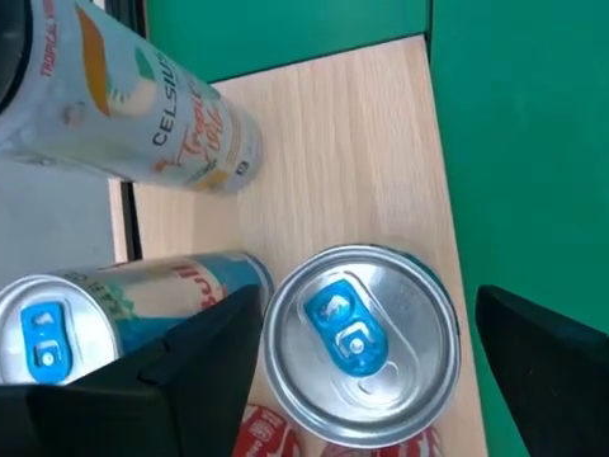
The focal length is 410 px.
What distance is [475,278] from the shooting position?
253mm

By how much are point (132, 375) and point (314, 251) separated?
0.178m

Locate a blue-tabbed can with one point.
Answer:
[360,337]

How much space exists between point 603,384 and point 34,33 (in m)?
0.144

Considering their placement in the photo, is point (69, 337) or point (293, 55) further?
point (293, 55)

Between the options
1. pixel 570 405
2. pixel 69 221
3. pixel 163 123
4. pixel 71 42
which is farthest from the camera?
pixel 69 221

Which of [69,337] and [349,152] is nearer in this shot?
[69,337]

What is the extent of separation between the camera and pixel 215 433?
0.076 m

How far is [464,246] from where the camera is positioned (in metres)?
0.255

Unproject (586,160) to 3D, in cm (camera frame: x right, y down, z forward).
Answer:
(17.0, -4.1, 23.4)

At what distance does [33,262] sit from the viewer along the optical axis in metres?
1.401

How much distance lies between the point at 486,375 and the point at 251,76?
23.4 centimetres

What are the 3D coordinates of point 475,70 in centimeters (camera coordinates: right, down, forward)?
(10.9, -10.1, 25.5)

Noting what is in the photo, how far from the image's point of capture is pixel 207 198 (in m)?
0.256

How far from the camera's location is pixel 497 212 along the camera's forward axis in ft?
0.817

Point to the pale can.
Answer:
(113, 89)

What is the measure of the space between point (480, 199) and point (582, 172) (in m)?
0.061

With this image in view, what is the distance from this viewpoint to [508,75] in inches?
9.80

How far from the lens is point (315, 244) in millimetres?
237
